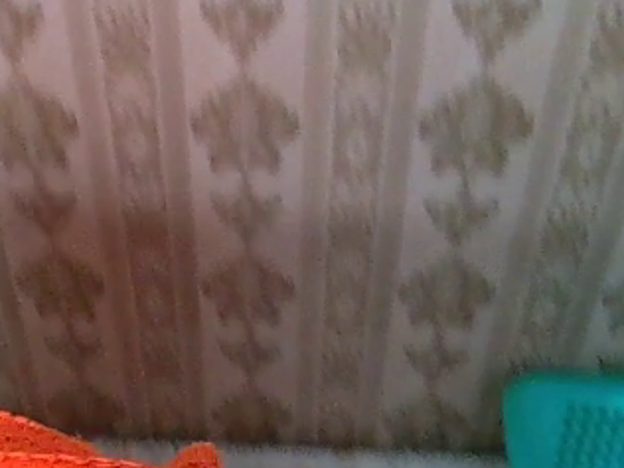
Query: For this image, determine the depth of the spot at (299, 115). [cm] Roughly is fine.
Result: 48 centimeters.
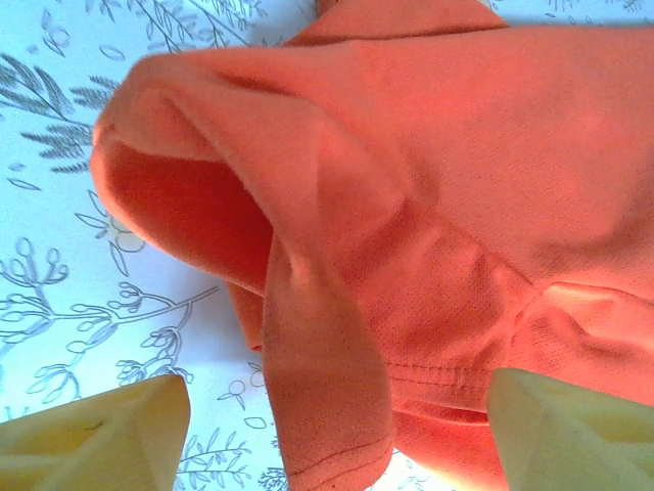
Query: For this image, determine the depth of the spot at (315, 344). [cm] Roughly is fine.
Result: 10 centimeters.
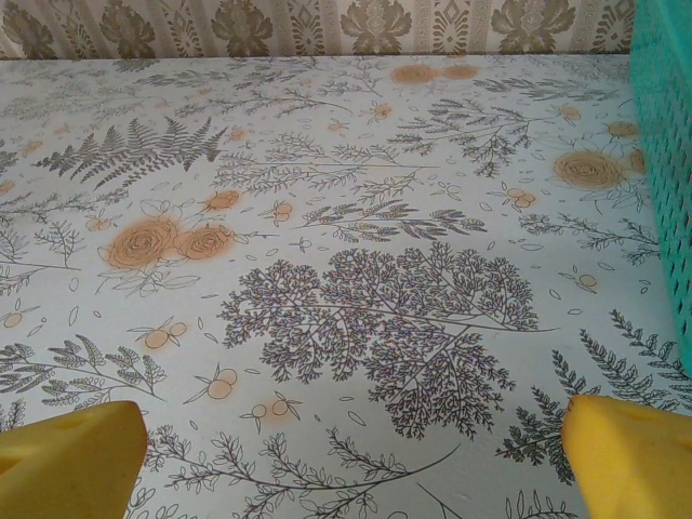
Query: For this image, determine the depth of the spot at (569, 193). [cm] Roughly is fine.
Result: 25 centimeters.
